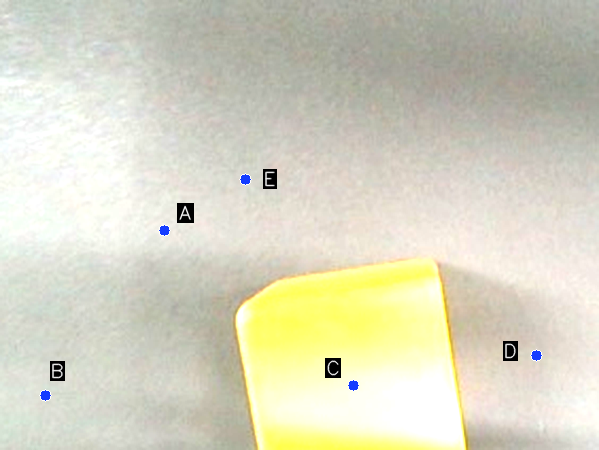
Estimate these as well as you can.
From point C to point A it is 85 mm.
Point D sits 240 mm from the camera.
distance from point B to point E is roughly 90 mm
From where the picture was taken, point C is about 199 mm away.
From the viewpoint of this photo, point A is 254 mm away.
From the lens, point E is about 250 mm away.
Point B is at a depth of 260 mm.
